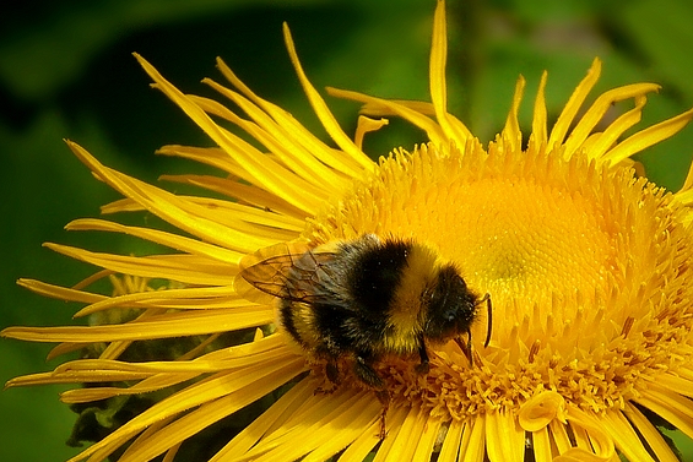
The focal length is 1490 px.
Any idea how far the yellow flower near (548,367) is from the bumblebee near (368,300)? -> roughly 1.5 cm
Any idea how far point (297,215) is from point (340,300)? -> roughly 1.9 cm
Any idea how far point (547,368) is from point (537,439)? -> roughly 0.6 cm
